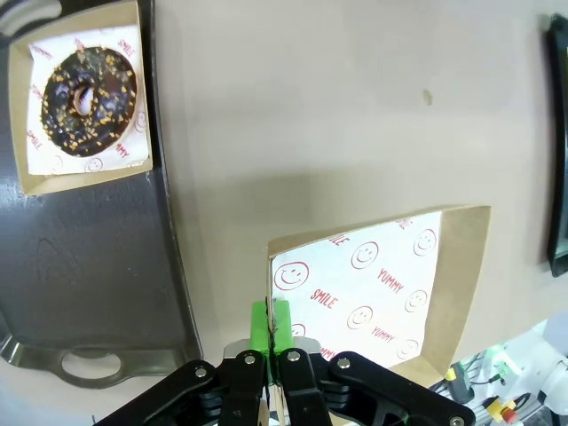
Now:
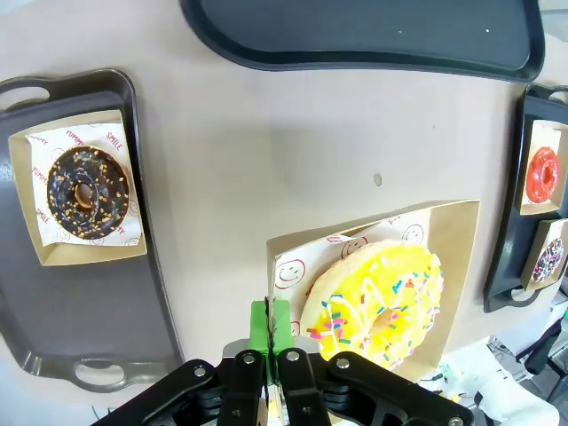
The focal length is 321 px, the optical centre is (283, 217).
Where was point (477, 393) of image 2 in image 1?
[540, 392]
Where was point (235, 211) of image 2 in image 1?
[267, 128]
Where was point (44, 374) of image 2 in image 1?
[25, 364]
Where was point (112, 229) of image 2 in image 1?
[112, 137]
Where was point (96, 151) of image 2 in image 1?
[104, 48]
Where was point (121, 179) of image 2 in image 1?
[129, 74]
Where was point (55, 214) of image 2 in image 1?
[46, 124]
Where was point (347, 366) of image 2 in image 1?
on the gripper
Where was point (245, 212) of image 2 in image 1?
[279, 129]
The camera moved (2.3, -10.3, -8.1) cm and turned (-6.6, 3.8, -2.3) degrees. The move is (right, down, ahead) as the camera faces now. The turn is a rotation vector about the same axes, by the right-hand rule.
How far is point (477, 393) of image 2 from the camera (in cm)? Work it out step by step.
Match in image 1: (540, 392)
Lens distortion: too large to triangulate
Depth ≈ 61.5 cm
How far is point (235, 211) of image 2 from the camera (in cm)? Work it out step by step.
Match in image 1: (267, 128)
Lens distortion: small
Corrected for the turn = (267, 128) rotated by (6.6, -3.8, 2.3) degrees = (249, 85)
Parallax in y = 85 - 211 = -126 px
Pixels from centre = 85 - 217 = -132 px
Depth = (focal length * move down - pixels from centre * move ahead) / parallax = (321 * (-10.3) - (-132) * (-8.1)) / (-126) = (-3306.3 - 1069.2) / (-126) = -4375.5 / (-126) = 34.7 cm
